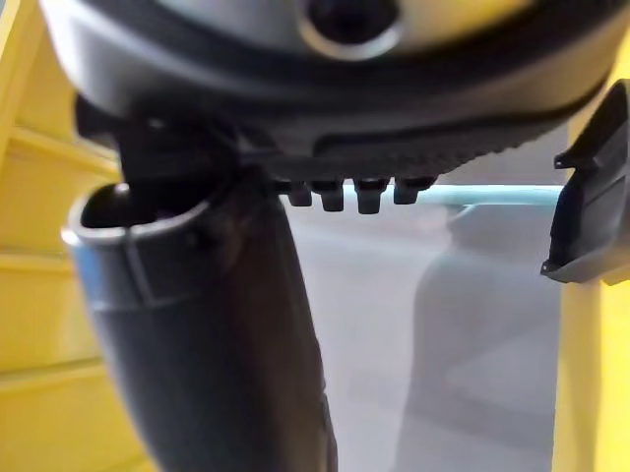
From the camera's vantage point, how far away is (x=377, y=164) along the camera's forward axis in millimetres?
68

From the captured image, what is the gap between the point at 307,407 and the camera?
0.078 metres

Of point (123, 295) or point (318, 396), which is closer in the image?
point (123, 295)

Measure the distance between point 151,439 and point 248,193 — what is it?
2.43 inches

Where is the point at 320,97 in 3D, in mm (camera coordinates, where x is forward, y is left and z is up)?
(51, 0, 25)

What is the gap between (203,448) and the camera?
2.71 inches

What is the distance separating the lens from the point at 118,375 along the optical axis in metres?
0.064

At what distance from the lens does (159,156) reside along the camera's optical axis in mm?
55

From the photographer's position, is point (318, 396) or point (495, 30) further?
point (318, 396)

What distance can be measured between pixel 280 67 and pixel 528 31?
0.039 metres

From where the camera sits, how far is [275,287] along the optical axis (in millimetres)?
65

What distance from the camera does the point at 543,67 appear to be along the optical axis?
49mm

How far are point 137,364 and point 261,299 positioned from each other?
29 mm

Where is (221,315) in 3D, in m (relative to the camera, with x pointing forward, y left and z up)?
(0.051, 0.017, -0.013)

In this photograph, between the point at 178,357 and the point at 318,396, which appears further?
the point at 318,396

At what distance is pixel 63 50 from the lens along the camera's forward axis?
0.049m

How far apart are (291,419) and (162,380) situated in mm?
32

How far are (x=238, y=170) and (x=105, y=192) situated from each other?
28 mm

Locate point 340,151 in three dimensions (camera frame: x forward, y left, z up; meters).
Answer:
(0.061, -0.004, 0.019)

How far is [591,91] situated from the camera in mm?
63
